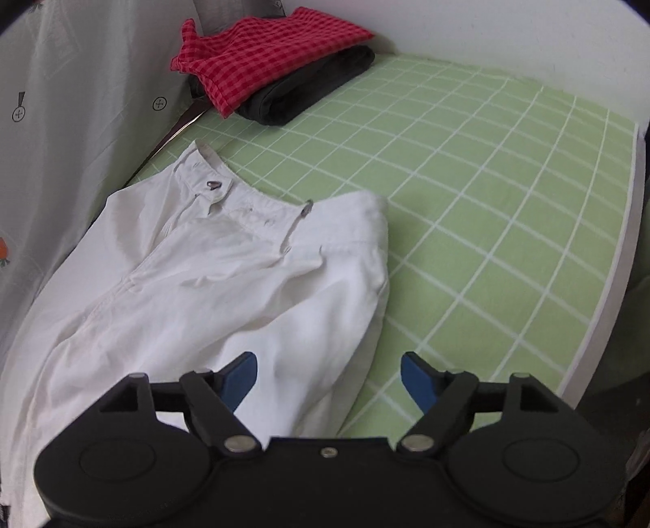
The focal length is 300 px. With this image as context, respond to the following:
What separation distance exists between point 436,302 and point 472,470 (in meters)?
0.144

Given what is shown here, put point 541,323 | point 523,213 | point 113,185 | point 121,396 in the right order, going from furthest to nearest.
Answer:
point 113,185 > point 523,213 > point 541,323 > point 121,396

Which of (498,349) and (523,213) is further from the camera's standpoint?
(523,213)

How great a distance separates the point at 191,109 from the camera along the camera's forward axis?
0.477m

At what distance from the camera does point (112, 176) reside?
0.420 metres

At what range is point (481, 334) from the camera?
0.162 m

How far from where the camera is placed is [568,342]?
0.139m

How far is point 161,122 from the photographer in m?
0.441

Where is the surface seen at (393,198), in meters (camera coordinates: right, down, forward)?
(0.049, -0.067, 0.232)

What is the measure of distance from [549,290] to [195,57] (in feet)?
1.547

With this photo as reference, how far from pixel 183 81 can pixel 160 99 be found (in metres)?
0.055

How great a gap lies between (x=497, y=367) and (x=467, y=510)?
13.5 centimetres

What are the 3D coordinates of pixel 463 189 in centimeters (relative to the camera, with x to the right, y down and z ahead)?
(10.3, -7.4, 21.5)

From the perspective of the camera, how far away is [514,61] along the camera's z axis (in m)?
0.252

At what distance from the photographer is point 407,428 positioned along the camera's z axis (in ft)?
0.497

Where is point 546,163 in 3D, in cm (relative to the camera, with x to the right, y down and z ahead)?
(18.6, -10.5, 20.0)

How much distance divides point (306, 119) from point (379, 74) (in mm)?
135

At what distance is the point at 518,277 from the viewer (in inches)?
6.66

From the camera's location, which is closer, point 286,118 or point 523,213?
point 523,213

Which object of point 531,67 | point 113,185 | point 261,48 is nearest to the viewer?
point 531,67

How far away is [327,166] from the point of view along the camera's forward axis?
0.277m

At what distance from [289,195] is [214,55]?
0.905 ft

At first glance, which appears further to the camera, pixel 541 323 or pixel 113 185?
pixel 113 185
